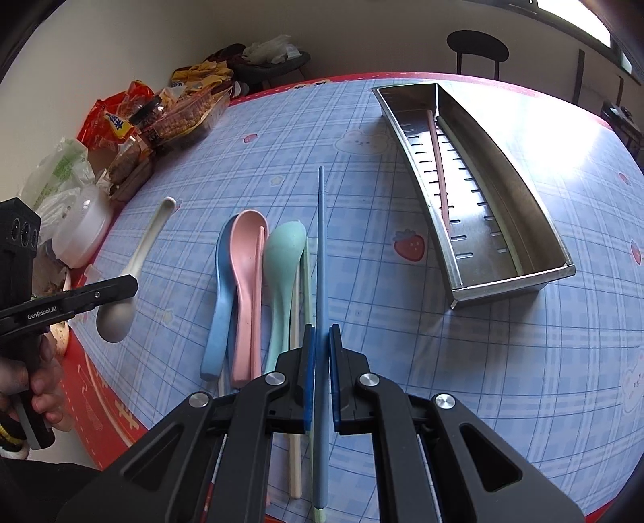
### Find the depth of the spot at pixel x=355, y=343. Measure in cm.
approx. 16.2cm

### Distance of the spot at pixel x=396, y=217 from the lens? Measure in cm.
approx. 20.1cm

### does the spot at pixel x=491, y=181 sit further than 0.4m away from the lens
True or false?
false

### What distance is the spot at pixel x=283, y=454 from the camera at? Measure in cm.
approx. 13.5cm

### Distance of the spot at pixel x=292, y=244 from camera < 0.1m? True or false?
false

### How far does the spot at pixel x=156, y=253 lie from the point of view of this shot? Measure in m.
approx. 0.281m

